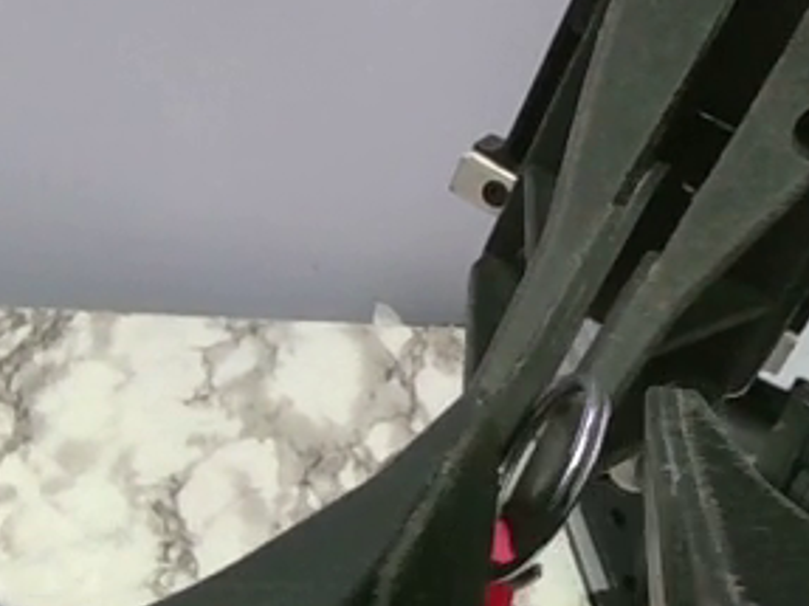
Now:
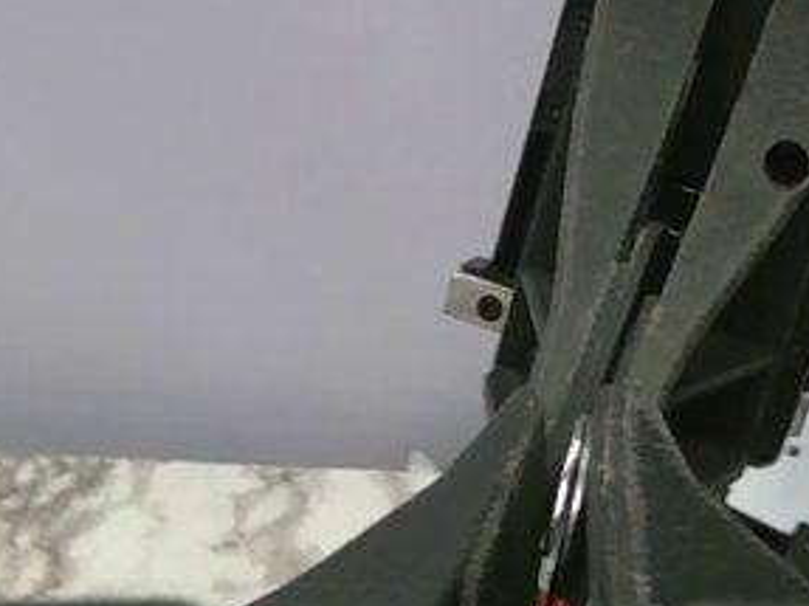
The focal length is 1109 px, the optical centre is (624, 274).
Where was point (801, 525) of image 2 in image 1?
[798, 380]
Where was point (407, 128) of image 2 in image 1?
out of view
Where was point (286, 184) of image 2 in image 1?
[247, 24]
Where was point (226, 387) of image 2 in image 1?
[186, 237]
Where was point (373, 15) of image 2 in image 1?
out of view
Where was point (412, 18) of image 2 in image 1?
out of view
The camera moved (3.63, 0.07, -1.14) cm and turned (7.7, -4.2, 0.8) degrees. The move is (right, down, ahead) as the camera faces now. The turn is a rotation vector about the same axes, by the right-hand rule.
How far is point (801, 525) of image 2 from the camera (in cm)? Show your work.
Same point in image 1: (798, 380)
Lens distortion: small
With the camera's turn undone = (798, 380) rotated by (-7.7, 4.2, -0.8) degrees = (890, 533)
Disparity in x = 890 - 801 = 89 px
Pixels from centre = 890 - 624 = 266 px
Depth = (focal length × move right - pixels from centre × move ahead) / disparity = (1109 × 3.63 - 266 × (-1.14)) / 89 = (4025.67 - (-303.24)) / 89 = 4328.91 / 89 = 48.6 cm
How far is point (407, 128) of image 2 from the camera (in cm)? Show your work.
Same point in image 1: out of view, so can't triangulate
Estimated depth ≈ 70.8 cm
